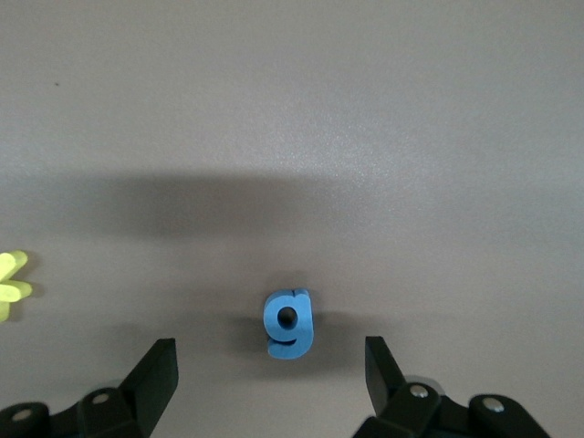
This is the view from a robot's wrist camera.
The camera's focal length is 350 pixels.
Per the end effector's camera, does it need to go up or down to point at the small blue foam letter @ (286, 309)? up
What's the horizontal offset of the small blue foam letter @ (286, 309) from the tool tip in this view? 7 millimetres to the right
The small blue foam letter @ (286, 309) — depth? 177 millimetres
